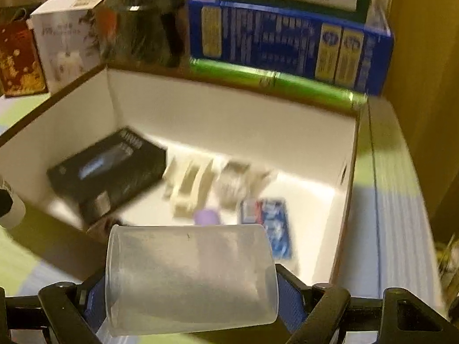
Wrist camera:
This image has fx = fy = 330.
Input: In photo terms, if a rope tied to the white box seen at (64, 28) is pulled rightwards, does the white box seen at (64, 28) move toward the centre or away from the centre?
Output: toward the centre
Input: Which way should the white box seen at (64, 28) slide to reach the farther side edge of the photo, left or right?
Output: right
